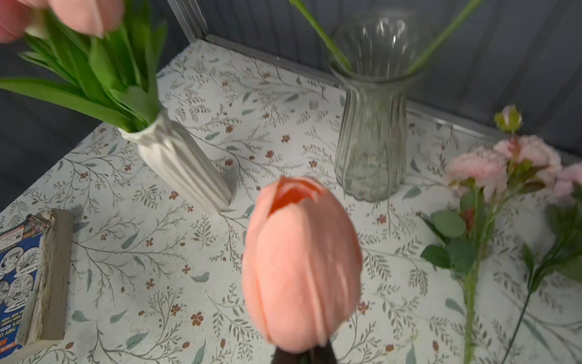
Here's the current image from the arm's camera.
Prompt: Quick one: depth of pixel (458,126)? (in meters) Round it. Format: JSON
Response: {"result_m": 0.41}

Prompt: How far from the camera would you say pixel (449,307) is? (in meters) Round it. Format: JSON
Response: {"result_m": 0.30}

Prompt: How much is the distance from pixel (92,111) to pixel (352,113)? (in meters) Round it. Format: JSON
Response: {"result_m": 0.24}

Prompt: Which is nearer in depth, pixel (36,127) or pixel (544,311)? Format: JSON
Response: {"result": "pixel (544,311)"}

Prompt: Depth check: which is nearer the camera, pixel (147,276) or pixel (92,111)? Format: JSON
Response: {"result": "pixel (92,111)"}

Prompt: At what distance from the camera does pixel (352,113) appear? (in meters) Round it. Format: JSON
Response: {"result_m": 0.27}

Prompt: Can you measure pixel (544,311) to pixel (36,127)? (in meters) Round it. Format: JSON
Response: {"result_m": 0.87}

